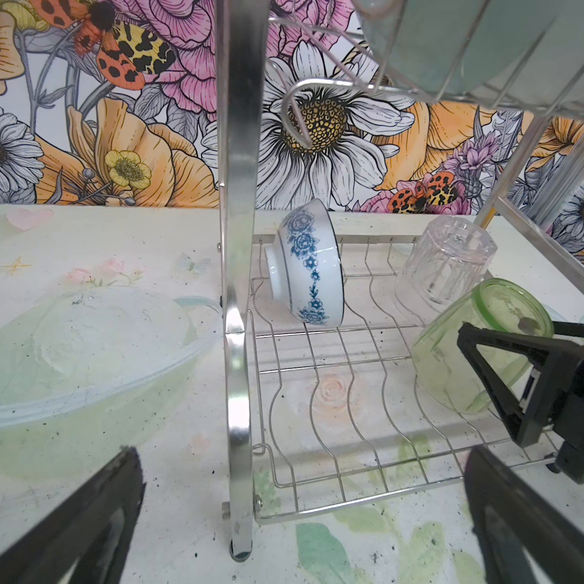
Query: Find the left/right offset of the rack leg @ (240, 136) relative to the tips of the gripper. Give it in centimetres. Count right as positive.
Result: -2.2
Query: In this image, is the blue-and-white bowl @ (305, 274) less than 30 cm from the tips of the fingers? True or false?
Result: True.
Query: Suppose you drive the end effector forward by 15 cm. Would you still come up short of the rack leg @ (240, 136)? True or false?
Result: False.
Query: To point directly at the rack leg @ (240, 136), which way does the arm need to shift in the wrist camera view, upward or downward?
Result: up
